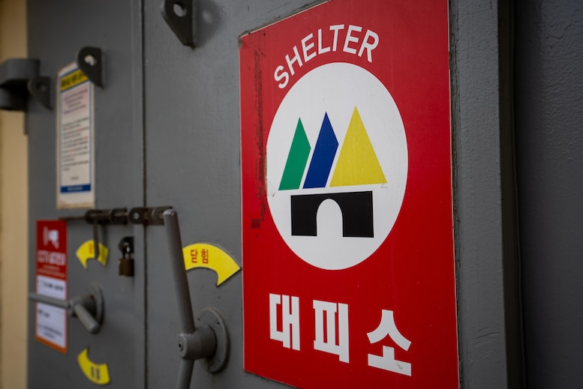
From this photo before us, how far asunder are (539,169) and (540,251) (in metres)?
0.09

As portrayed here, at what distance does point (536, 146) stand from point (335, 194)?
0.25 metres

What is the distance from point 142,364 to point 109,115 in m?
0.57

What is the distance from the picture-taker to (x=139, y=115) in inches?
40.0

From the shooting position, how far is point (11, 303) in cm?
169

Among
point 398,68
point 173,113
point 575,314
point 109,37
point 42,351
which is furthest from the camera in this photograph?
point 42,351

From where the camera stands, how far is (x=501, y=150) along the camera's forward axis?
51 centimetres

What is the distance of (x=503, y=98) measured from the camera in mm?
517

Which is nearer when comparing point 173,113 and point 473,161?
point 473,161

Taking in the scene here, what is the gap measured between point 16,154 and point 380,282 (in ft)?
4.98

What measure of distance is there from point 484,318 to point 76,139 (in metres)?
1.10

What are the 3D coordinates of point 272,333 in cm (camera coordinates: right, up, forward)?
(-3, -21, 75)

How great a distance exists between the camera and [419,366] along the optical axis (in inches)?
22.7

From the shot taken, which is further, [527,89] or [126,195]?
[126,195]

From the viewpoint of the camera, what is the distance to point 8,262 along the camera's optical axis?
67.4 inches

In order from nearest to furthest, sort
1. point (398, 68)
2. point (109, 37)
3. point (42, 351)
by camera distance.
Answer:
point (398, 68), point (109, 37), point (42, 351)

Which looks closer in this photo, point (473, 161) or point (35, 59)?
point (473, 161)

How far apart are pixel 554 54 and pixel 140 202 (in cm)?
79

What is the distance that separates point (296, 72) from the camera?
71cm

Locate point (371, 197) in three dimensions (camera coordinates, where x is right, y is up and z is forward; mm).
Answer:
(101, -4, 625)

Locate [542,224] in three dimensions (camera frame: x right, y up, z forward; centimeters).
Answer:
(26, -3, 52)

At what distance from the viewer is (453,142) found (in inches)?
21.7

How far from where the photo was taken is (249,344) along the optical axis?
0.78 m
